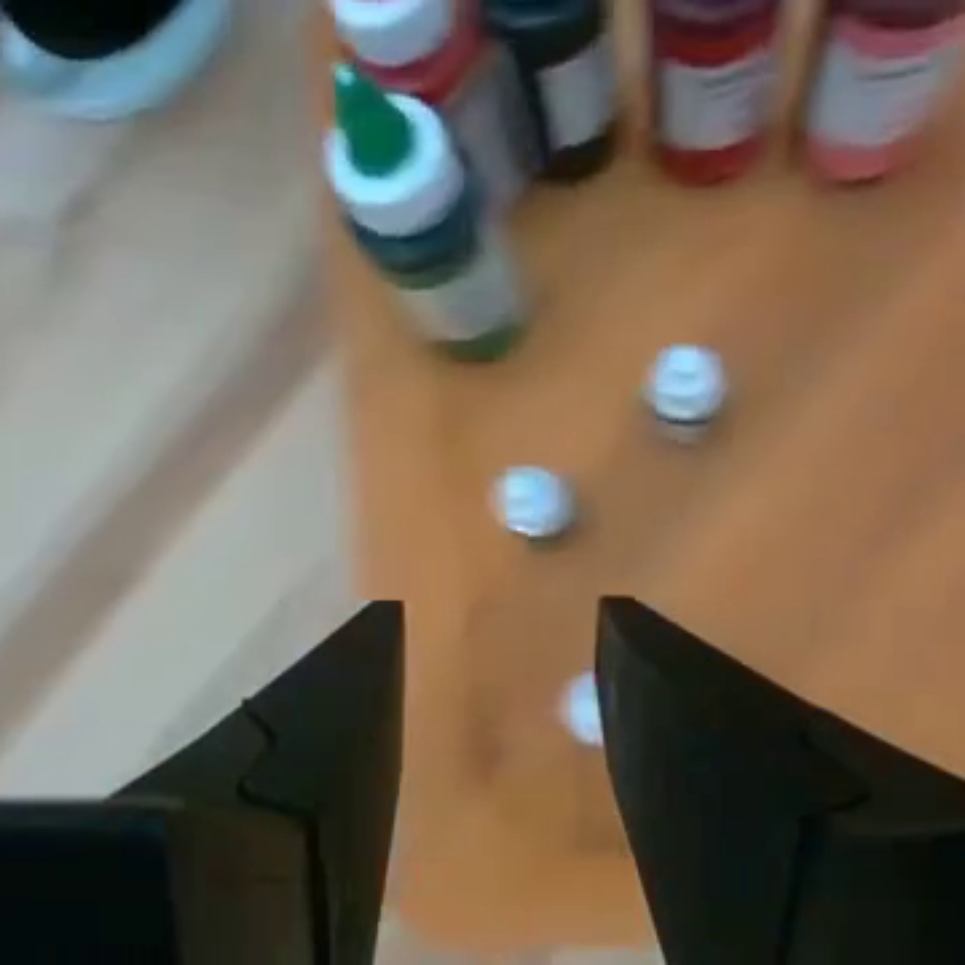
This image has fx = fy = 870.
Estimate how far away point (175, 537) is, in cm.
30.2
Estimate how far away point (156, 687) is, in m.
0.29
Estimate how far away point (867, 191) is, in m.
0.26
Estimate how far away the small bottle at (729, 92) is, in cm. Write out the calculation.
Actual size ~ 3.2 cm
Opposite edges: (652, 92), (773, 92)
Apparent size = 773 - 652 = 121 px
Distance = focal length * actual size / apparent size = 870 * 3.2 / 121 = 23.0 cm
